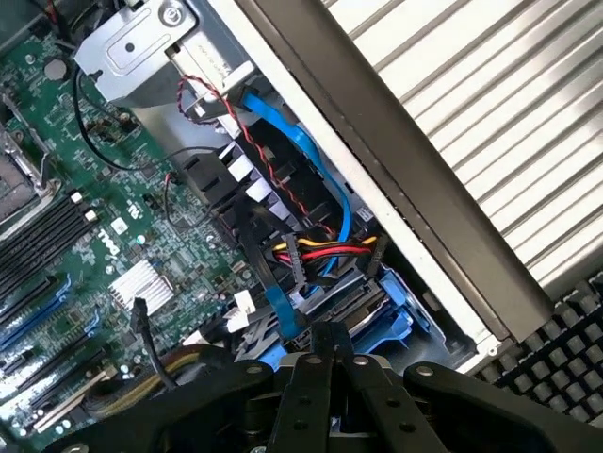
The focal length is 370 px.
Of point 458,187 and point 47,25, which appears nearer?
point 458,187

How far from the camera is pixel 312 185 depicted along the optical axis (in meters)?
0.257

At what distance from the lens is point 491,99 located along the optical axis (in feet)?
1.186

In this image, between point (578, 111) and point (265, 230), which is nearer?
point (265, 230)

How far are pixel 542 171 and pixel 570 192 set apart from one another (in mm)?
36

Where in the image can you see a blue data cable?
[311,157]

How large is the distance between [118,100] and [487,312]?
274mm

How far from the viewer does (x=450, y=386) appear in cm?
9.6

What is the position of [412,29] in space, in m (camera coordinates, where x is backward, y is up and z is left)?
(-0.358, 0.196, -0.108)

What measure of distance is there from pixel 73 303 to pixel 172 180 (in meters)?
0.156

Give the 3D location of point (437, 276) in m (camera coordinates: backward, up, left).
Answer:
(-0.191, -0.023, -0.070)

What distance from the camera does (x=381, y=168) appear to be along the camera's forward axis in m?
0.189

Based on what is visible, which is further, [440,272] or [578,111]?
[578,111]

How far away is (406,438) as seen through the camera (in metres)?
0.070

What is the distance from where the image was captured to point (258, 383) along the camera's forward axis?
3.83 inches

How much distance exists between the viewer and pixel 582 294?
334mm

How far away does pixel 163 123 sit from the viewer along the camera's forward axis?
352 millimetres

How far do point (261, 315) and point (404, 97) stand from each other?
0.819 ft
